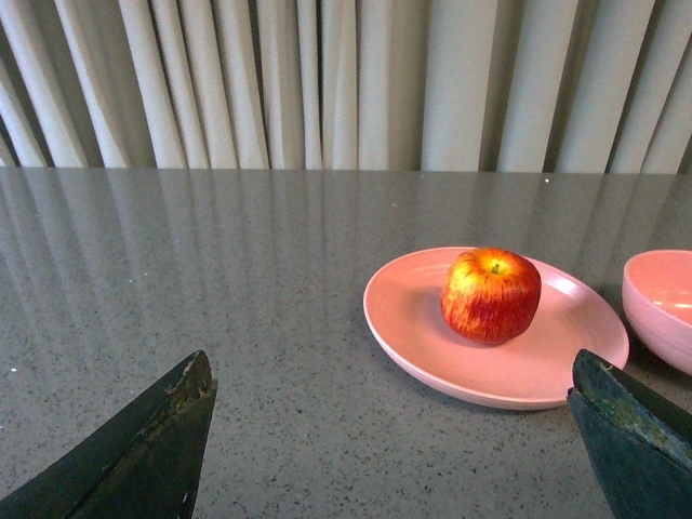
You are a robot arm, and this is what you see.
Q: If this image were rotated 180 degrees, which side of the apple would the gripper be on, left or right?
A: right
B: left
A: A
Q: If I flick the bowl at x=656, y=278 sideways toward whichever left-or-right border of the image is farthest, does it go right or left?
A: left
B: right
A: A
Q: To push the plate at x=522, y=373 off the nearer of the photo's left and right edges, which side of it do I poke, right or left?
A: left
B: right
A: A
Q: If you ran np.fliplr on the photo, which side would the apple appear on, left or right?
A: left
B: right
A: A
